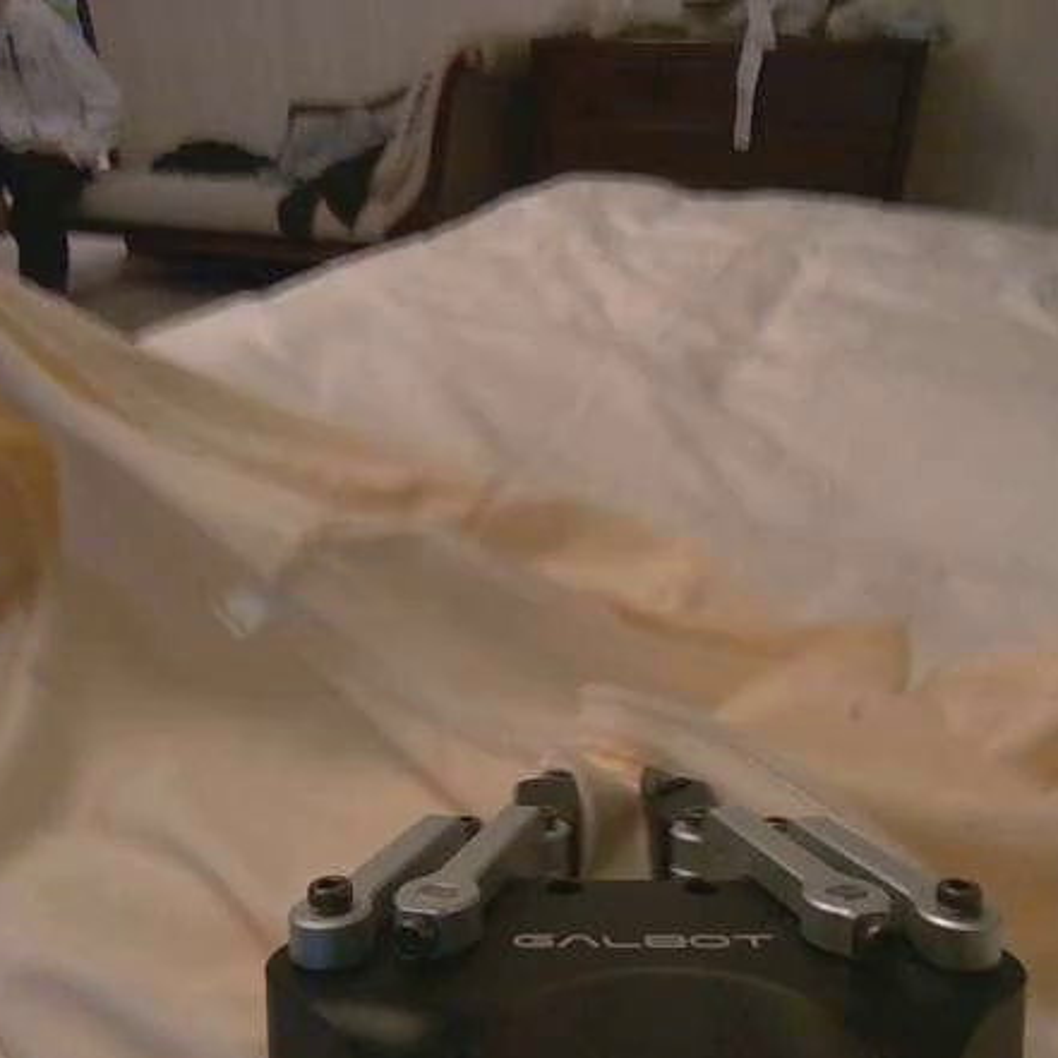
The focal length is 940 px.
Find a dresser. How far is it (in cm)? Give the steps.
Location: (620, 106)
Opposite edges: (535, 110), (916, 120)
Apparent size = √((916 - 535)² + (120 - 110)²) = 381 px
Actual size ≈ 116.7 cm
Distance = focal length × actual size / apparent size = 940 × 116.7 / 381 = 287.9 cm
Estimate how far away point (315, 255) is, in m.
3.17
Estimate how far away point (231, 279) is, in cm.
374.2
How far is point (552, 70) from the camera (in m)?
2.93
